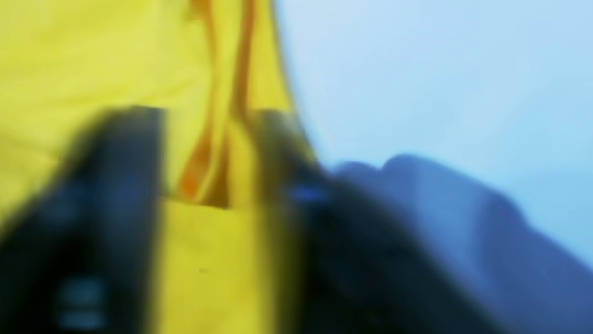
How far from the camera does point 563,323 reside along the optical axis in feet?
0.445

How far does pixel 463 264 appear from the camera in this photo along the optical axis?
0.482 ft

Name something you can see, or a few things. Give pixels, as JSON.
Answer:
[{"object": "shirt", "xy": [47, 9]}]

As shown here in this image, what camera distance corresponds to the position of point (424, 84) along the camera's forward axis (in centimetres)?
14.7

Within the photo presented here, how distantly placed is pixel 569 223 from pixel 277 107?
76mm

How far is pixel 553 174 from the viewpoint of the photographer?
0.437 ft

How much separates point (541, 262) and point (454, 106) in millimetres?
38

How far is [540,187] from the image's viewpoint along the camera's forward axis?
135mm

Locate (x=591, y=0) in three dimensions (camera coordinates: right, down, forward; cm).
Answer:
(5.5, -3.1, 12.6)

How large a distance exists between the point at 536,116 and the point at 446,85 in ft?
0.066

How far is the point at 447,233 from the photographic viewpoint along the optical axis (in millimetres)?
148

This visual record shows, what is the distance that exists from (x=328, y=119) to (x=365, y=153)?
0.54 inches

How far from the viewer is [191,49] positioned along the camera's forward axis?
16.9cm

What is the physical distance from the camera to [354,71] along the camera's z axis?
0.157 metres

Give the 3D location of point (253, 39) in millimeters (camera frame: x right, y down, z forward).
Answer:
(-13, -35, 169)
